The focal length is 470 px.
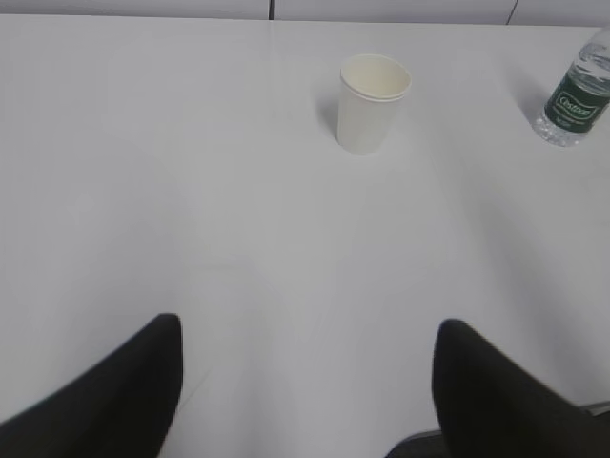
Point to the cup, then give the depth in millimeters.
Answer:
(371, 102), 449 millimeters

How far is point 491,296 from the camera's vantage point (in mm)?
414

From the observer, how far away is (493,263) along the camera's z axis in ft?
1.436

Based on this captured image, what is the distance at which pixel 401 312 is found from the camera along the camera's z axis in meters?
0.395

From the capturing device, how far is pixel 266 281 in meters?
0.400

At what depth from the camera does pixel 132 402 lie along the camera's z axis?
8.6cm

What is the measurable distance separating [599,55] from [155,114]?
476 millimetres

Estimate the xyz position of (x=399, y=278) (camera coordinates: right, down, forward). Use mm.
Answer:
(84, 57, 416)

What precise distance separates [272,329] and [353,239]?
11.9 cm

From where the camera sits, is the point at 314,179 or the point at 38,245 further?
the point at 314,179

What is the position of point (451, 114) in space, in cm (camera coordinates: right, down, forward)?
(17.9, -12.0, 57.5)

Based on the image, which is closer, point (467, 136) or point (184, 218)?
point (184, 218)

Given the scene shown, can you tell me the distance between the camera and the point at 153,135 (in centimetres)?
50.0

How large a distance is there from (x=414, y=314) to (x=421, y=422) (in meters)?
0.086

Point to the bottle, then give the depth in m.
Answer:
(576,98), 0.523 m

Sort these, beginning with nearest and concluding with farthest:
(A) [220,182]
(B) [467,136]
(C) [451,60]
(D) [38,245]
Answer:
(D) [38,245] < (A) [220,182] < (B) [467,136] < (C) [451,60]

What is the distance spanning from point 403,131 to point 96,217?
1.121 ft

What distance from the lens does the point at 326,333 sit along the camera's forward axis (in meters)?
0.375

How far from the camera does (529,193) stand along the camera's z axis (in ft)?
1.649
